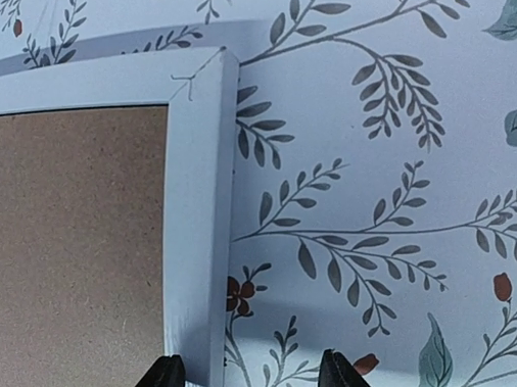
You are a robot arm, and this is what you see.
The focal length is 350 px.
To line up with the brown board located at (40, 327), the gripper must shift left.
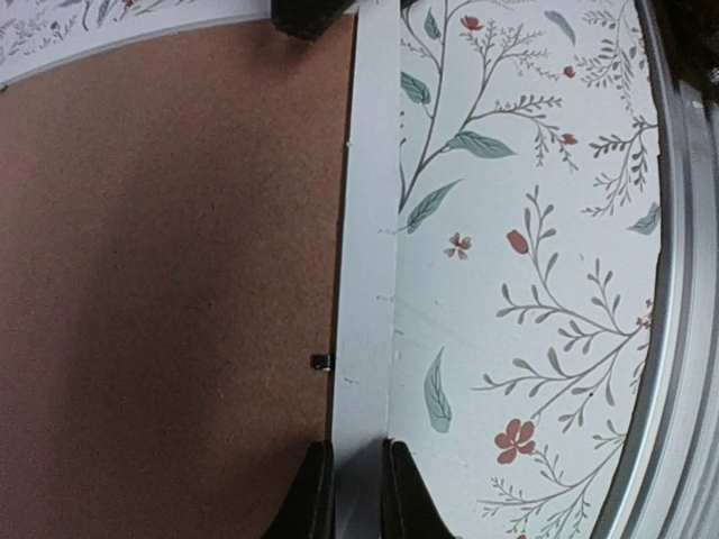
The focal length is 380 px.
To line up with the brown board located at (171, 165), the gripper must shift left.
